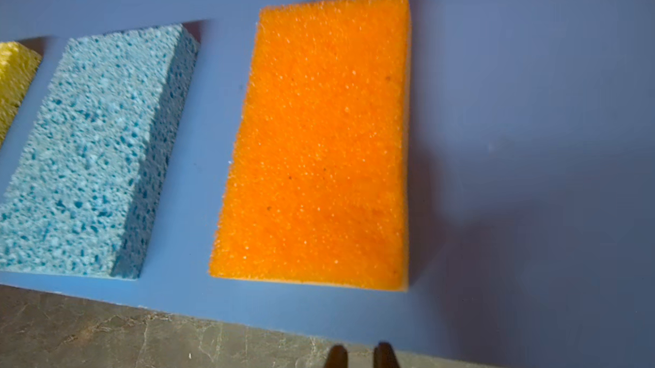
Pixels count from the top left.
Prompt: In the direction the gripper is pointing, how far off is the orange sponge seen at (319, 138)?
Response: roughly 0.065 metres

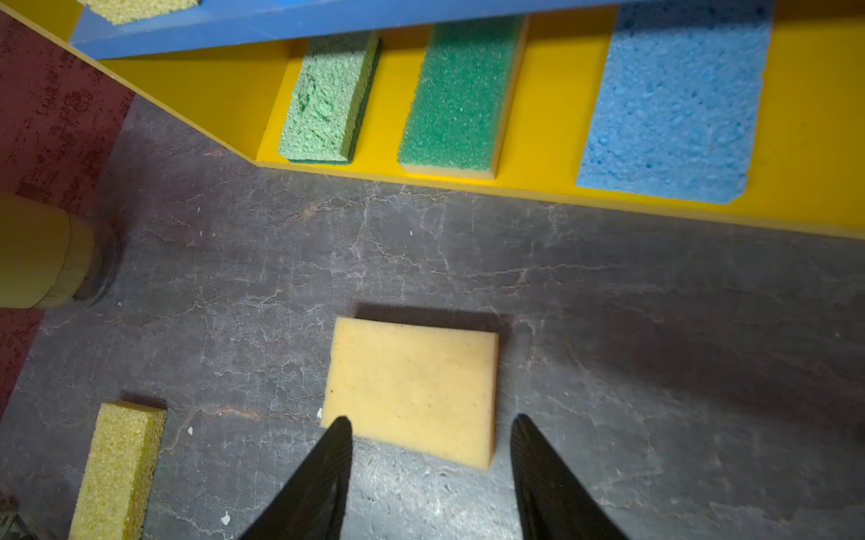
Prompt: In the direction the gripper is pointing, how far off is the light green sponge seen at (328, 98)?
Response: roughly 0.229 metres

